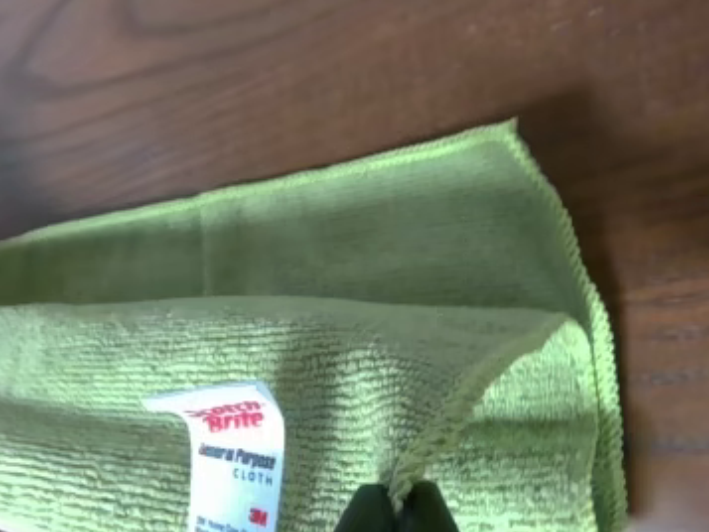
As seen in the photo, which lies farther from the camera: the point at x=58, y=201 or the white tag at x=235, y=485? the point at x=58, y=201
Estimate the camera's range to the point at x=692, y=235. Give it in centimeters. approx. 15.5 cm
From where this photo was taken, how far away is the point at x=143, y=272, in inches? approx. 10.7 in
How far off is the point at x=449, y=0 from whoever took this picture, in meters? approx. 0.203 m
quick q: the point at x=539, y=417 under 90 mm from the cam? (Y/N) N
